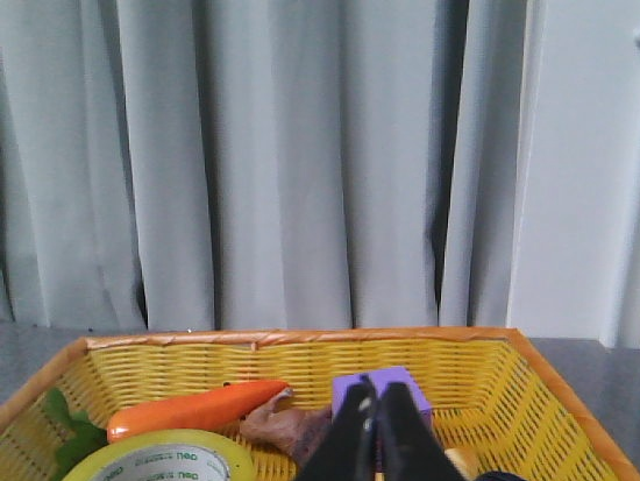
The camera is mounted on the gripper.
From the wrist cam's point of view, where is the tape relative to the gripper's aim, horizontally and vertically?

Left: 15.0 centimeters and down: 18.5 centimeters

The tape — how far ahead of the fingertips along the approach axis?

20.5 centimeters

